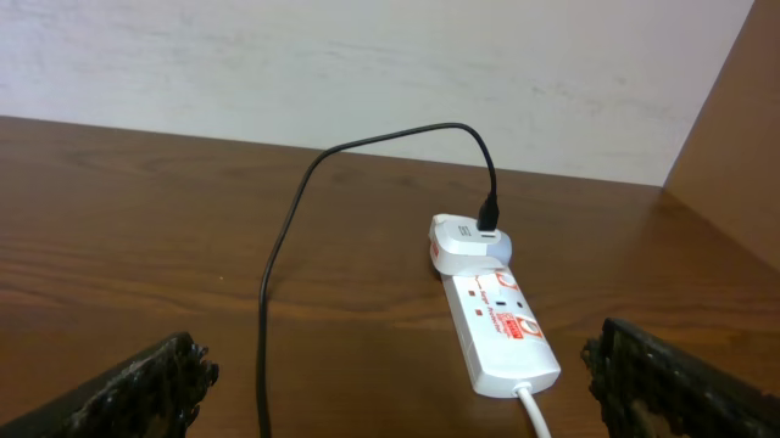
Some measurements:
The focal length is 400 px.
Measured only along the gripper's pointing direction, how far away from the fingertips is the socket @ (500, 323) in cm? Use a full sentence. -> Along the gripper's pointing direction, the socket @ (500, 323) lies ahead of the fingertips by 17.2 centimeters.
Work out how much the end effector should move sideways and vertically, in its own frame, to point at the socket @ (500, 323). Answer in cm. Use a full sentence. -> To center the socket @ (500, 323) on the tool axis, the gripper moves 8.6 centimeters right and 12.9 centimeters down.
